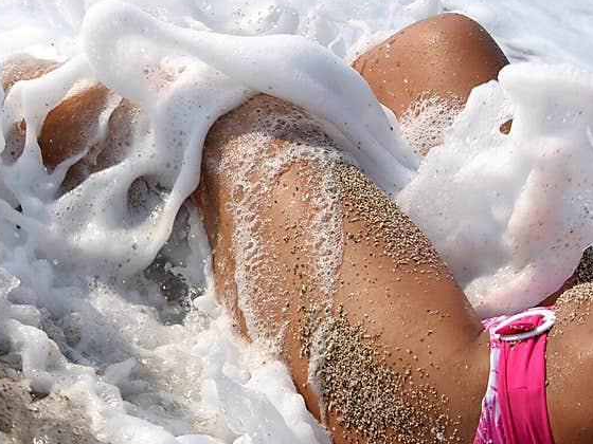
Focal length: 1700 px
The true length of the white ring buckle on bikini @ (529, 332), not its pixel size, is 0.054 metres.
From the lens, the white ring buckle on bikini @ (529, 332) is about 1.465 metres away.
